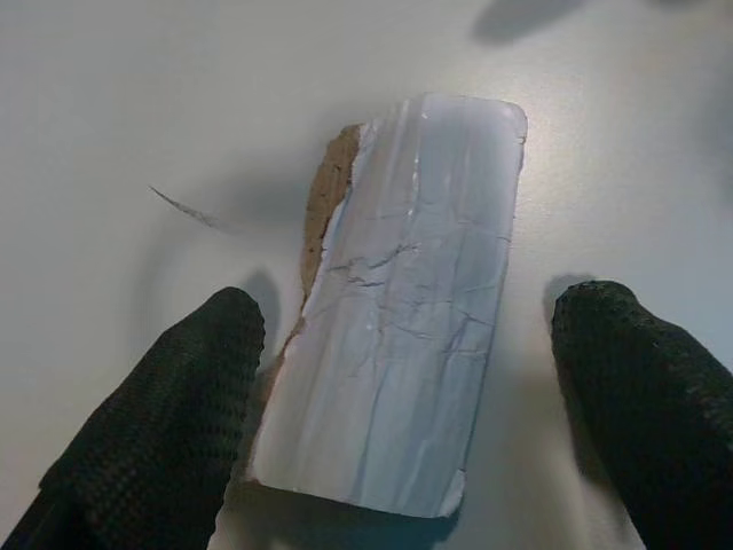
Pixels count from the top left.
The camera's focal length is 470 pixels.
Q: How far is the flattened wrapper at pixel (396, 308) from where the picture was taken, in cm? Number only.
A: 9.4
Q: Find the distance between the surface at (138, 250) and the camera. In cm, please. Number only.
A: 12.8
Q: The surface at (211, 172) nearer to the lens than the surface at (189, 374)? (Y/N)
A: N
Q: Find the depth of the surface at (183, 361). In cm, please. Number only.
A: 7.3
